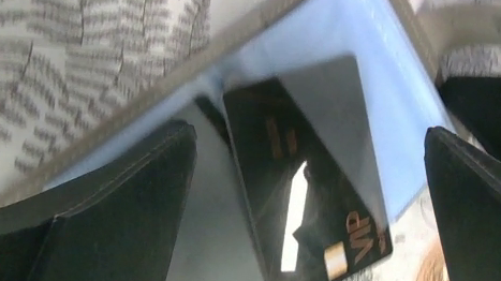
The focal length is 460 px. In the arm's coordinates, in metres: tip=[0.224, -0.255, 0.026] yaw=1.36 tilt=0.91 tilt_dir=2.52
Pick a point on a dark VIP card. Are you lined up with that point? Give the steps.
Dark VIP card: at (303, 149)
Spot straight below the gripper: (286, 127)
Error right in the image ≈ 0.007 m
Error up in the image ≈ -0.009 m
Image right, in the arm's axes = (cos(yaw), sin(yaw)) = (cos(1.36), sin(1.36)) = (0.209, 0.978)
Image up, in the arm's axes = (-sin(yaw), cos(yaw)) = (-0.978, 0.209)
Move = error right · image right + error up · image up = 0.007 · (0.209, 0.978) + (-0.009) · (-0.978, 0.209) = (0.010, 0.005) m
Goal = tip + move = (0.224, -0.255) + (0.010, 0.005) = (0.234, -0.250) m
Length of the move = √(0.010² + 0.005²) = 0.011 m
Lined up (within 0.02 m)? 0.011 < 0.02, so yes
